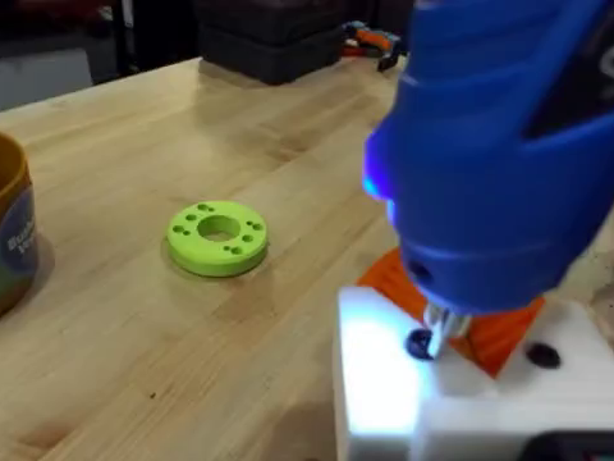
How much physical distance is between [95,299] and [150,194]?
0.487ft

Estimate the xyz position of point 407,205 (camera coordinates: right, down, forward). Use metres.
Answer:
(0.027, -0.007, 0.122)

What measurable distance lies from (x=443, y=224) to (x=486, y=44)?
4.2cm

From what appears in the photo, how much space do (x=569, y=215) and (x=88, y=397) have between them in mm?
298

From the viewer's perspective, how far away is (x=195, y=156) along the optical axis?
0.55 m

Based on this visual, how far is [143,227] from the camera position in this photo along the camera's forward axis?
1.440ft

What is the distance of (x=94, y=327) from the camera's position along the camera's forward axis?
1.121ft

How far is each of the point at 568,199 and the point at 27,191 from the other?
0.33 metres

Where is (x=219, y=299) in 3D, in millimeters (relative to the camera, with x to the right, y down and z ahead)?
(-71, 56, 379)

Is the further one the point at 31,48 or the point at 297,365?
the point at 31,48

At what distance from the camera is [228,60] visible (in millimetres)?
781

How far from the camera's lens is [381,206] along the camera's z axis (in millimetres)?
520

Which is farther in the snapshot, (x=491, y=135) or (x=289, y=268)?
(x=289, y=268)

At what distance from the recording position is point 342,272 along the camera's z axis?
1.390 feet

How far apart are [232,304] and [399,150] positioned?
28.5cm

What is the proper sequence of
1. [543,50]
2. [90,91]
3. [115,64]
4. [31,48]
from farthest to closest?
1. [115,64]
2. [31,48]
3. [90,91]
4. [543,50]

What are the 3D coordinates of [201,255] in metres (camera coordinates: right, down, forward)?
(-0.087, 0.021, 0.388)

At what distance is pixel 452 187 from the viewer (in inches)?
4.29

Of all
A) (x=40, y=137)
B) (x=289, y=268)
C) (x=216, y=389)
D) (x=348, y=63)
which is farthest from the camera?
(x=348, y=63)

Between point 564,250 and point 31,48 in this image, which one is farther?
point 31,48

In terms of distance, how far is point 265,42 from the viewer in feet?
2.38

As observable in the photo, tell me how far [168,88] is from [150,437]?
543mm

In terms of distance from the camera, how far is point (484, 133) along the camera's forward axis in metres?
0.10
